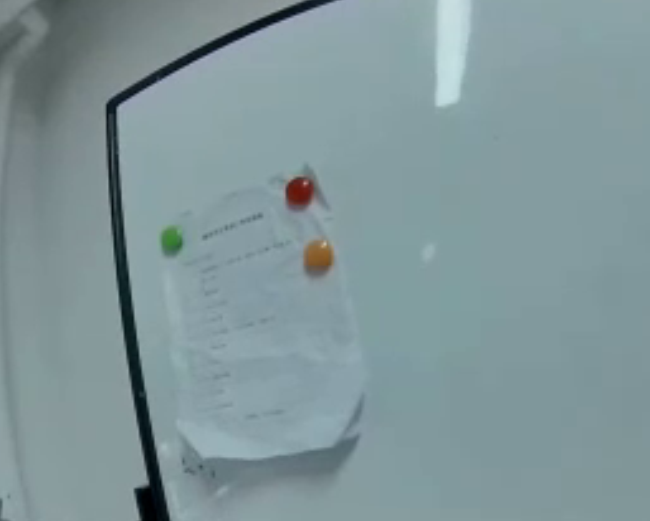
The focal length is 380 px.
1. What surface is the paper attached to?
It is attached to a glossy whiteboard with a dark frame.
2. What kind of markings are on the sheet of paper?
It has short lines of small, blurry dark print.
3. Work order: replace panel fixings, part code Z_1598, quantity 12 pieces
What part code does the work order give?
Z_1598
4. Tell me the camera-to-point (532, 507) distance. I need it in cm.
29
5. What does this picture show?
A crumpled sheet of printed paper is held to a dark-edged whiteboard by green, red and orange round magnets.
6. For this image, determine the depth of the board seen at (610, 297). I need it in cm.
33
